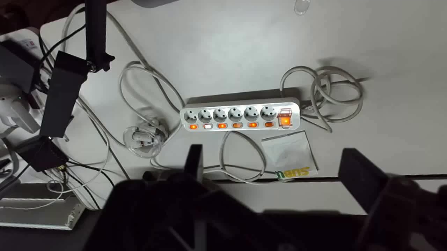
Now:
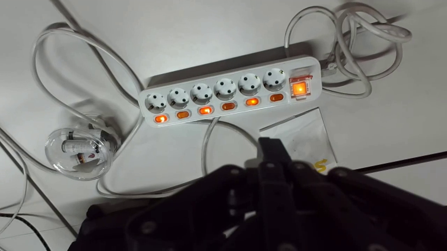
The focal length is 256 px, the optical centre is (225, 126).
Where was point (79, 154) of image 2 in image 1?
[141, 141]
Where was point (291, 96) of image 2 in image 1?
[279, 125]
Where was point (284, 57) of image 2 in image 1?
[279, 96]
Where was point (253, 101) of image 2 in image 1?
[253, 124]
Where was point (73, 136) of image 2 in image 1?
[139, 129]
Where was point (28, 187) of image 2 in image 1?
[109, 154]
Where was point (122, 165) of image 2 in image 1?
[167, 149]
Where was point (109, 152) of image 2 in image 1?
[159, 142]
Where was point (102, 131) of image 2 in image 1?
[156, 129]
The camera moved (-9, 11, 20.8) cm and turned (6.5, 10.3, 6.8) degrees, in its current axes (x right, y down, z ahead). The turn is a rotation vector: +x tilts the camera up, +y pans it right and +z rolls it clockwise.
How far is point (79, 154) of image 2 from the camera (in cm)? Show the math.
In image 1: (141, 141)
Lens distortion: small
With the camera's turn undone = (141, 141) rotated by (-6.5, -10.3, -6.8) degrees = (89, 187)
Disparity in y = 187 - 154 = 33 px
Pixels from centre = 187 - 126 = 61 px
Depth = (focal length * move down - pixels from centre * move ahead) / disparity = (256 * 11 - 61 * 20.8) / 33 = (2816 - 1268.8) / 33 = 1547.2 / 33 = 46.9 cm
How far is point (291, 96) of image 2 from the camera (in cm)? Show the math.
In image 1: (279, 125)
Lens distortion: small
With the camera's turn undone = (279, 125) rotated by (-6.5, -10.3, -6.8) degrees = (234, 150)
Disparity in x = 234 - 291 = -57 px
Pixels from centre = 234 - 225 = 9 px
Depth = (focal length * move right - pixels from centre * move ahead) / disparity = (256 * (-9) - 9 * 20.8) / (-57) = (-2304 - 187.2) / (-57) = -2491.2 / (-57) = 43.7 cm
